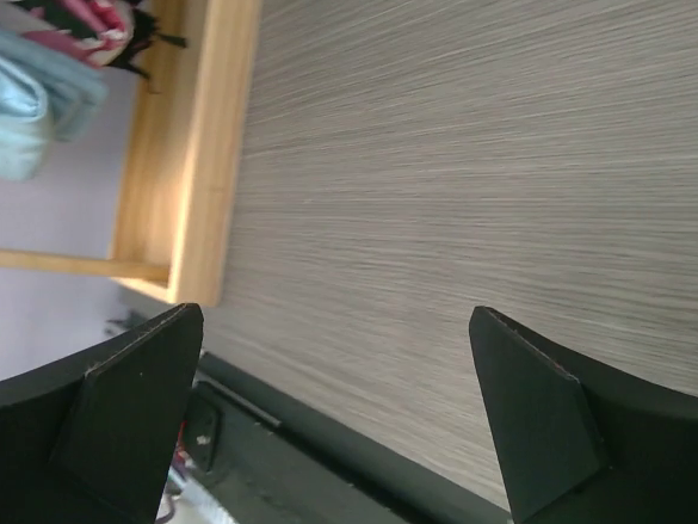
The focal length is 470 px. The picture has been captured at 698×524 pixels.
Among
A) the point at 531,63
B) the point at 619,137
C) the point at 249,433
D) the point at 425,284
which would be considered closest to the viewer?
the point at 619,137

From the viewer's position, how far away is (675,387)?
21.3cm

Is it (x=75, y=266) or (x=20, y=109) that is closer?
(x=20, y=109)

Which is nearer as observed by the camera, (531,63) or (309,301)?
(531,63)

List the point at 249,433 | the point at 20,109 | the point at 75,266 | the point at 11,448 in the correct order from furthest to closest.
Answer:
the point at 75,266 → the point at 249,433 → the point at 20,109 → the point at 11,448

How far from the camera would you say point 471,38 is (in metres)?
0.313

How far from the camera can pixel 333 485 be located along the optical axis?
0.363 meters

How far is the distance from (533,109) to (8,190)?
718mm

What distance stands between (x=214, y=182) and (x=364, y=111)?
0.205 m

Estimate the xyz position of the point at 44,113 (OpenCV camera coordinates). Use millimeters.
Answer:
(-242, -118, 364)

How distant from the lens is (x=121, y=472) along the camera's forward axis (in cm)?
9.6

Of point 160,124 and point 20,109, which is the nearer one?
point 20,109

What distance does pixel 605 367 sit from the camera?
91 millimetres

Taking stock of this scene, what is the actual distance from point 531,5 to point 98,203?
0.693 metres

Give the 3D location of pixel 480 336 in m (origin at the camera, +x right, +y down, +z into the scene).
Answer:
(0.039, 0.022, 0.141)

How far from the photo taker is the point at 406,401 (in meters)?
0.322

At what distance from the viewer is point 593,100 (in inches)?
9.91

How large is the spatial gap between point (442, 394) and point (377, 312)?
0.078m

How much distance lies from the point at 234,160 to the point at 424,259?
28.8cm

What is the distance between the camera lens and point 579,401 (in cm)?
8.2

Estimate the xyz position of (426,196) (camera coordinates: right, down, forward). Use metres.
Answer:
(0.054, -0.046, 0.326)

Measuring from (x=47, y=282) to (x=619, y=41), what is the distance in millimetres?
784

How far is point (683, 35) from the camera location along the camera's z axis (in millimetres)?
224
